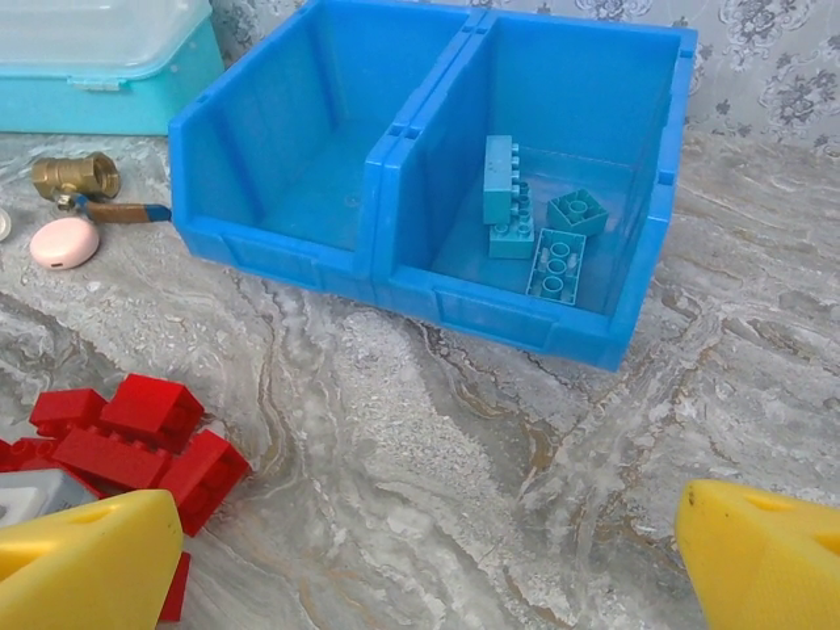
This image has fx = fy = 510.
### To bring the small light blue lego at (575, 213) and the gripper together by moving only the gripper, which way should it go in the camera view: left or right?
right

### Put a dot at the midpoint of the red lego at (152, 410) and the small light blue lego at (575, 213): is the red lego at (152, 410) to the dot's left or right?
left

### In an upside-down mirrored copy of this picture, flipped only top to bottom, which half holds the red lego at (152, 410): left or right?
left

